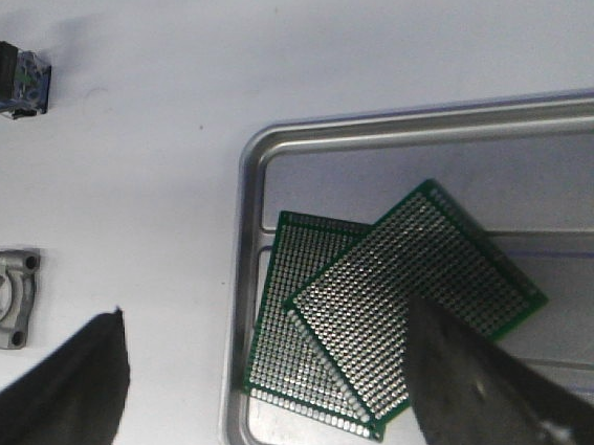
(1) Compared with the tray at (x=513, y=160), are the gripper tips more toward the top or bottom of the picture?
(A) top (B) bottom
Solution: (B) bottom
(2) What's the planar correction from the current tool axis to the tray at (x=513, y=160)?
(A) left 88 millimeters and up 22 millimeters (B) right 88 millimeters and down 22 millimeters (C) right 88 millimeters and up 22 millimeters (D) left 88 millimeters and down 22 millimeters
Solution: (C) right 88 millimeters and up 22 millimeters
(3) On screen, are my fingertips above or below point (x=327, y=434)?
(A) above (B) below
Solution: (A) above
